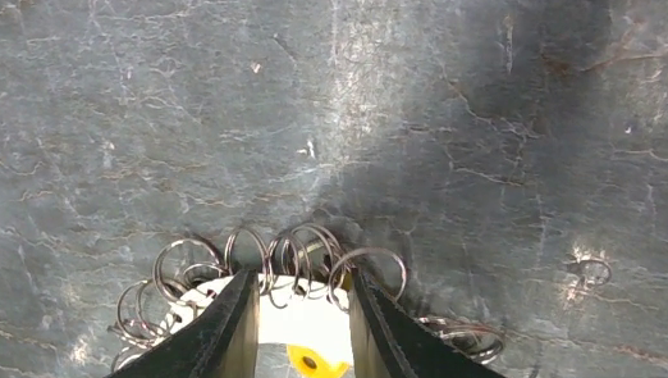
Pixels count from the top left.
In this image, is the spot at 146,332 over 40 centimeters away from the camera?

no

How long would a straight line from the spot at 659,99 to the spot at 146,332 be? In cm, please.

The distance from the spot at 659,99 to the spot at 146,332 is 18.8 centimeters.

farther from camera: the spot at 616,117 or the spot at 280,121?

Looking at the spot at 616,117 and the spot at 280,121, the one further back is the spot at 280,121.

